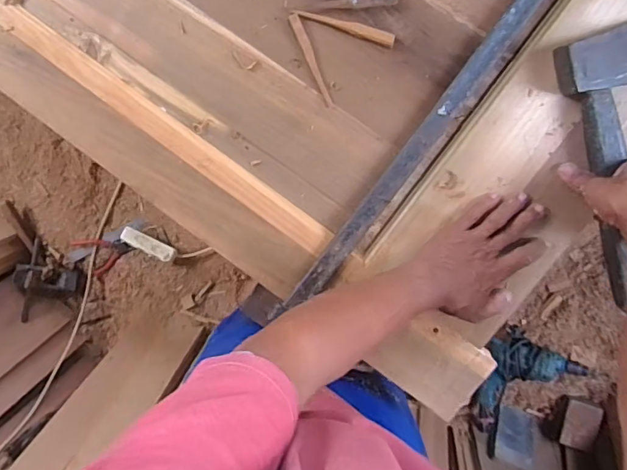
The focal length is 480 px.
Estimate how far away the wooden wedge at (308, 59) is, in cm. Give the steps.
Edges: (291, 12), (332, 106)
Actual size ≈ 13.3 cm
Size in pixels = √((332 − 291)² + (106 − 12)²) = 103 px
Distance from the camera = focal length × actual size / size in pixels = 480 × 13.3 / 103 = 62.0 cm
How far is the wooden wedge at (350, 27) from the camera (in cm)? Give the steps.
Edges: (296, 10), (394, 43)
Actual size ≈ 13.3 cm
Size in pixels = √((394 − 296)² + (43 − 10)²) = 103 px
Distance from the camera = focal length × actual size / size in pixels = 480 × 13.3 / 103 = 62.0 cm
